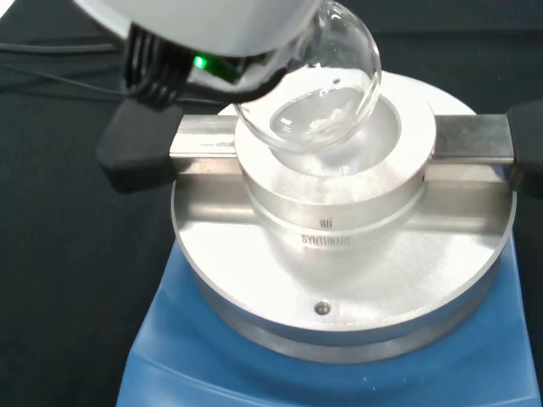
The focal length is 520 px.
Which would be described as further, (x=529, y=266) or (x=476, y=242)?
(x=529, y=266)

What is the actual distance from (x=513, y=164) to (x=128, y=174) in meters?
0.150

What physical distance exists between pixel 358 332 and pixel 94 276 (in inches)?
7.48

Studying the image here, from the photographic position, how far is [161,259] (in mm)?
318

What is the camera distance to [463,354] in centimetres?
20.6

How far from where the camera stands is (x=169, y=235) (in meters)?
0.328

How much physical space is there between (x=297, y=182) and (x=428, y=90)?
8.6 centimetres

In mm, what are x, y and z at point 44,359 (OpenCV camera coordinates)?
(-125, 85, 286)

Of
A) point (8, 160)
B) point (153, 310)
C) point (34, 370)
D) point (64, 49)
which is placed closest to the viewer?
point (153, 310)

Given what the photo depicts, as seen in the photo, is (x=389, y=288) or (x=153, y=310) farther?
(x=153, y=310)

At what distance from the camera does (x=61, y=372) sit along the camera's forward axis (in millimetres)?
280

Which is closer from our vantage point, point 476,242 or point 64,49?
point 476,242

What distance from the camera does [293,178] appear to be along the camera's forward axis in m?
0.195

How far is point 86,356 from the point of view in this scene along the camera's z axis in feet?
0.933

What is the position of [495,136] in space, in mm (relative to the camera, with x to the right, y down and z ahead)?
(85, -26, 200)

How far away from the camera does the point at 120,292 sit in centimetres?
30.6

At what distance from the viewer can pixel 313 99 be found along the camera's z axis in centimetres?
16.3

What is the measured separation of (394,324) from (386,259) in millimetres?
27

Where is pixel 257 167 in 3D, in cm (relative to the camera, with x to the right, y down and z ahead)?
(-0.6, -1.4, 20.0)

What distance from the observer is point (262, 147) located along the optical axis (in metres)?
0.204

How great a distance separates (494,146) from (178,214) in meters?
0.130

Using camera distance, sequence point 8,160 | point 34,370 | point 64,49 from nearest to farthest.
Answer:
point 34,370
point 8,160
point 64,49

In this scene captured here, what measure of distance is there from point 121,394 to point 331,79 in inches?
5.86
